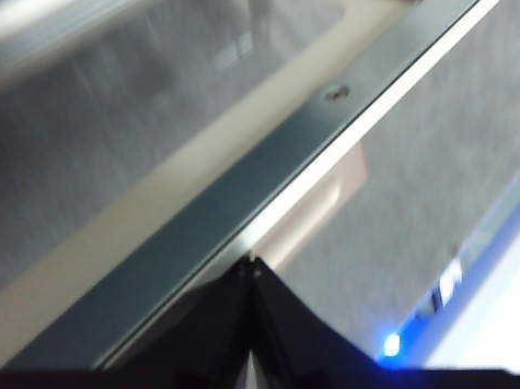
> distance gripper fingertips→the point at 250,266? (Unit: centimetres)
Roughly 0.7 cm.
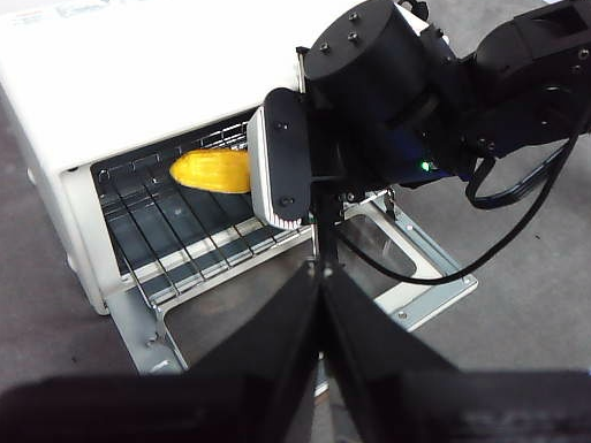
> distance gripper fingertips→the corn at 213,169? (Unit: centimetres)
Roughly 23.7 cm.
